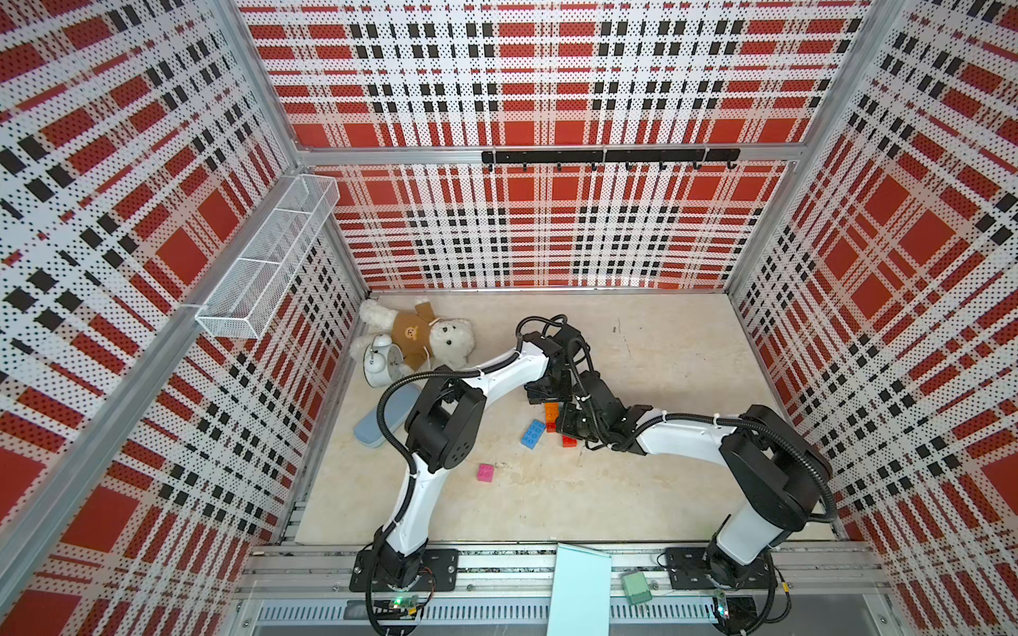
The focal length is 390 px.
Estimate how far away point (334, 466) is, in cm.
89.2
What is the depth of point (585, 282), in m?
1.275
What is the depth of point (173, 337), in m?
0.584
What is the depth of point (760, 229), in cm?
107.5
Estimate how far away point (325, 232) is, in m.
1.051
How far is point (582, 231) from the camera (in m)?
1.128
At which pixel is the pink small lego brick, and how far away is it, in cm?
(485, 471), 86.2 cm
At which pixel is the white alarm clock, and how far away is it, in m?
(383, 364), 0.928 m
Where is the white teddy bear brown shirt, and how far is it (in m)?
(425, 341), 1.029 m
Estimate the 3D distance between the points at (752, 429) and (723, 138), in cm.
70.7
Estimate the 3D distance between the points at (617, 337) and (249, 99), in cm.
101.4
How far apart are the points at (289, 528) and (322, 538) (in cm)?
8.4
